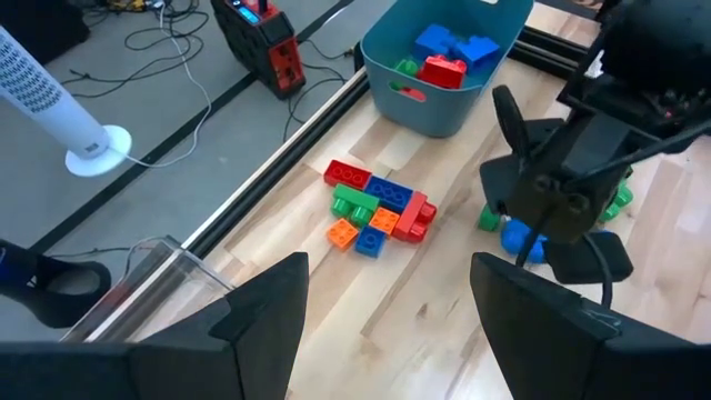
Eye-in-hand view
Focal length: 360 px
Q: To land on the orange block at [341, 233], should the red block at [341, 172] move up or down on screen?
A: down
Q: Please indicate whether the robot's gripper is to the left or right of the orange block at [341, 233] in the image.
A: right
Q: Is the straight-line distance between the gripper's fingertips and the blue block at [393, 195] at most 6in? Write 1 for yes and 0 for no.
A: 0
